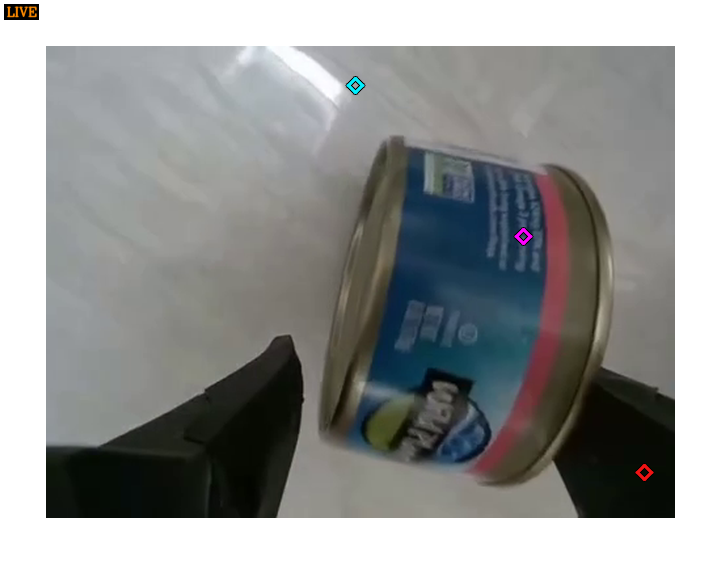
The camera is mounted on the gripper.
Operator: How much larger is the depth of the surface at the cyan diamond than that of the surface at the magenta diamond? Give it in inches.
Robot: My estimate is 2.7 inches.
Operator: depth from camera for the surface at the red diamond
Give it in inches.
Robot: About 2.5 inches from the camera.
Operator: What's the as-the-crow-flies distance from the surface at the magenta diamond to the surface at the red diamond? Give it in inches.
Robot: About 1.7 inches.
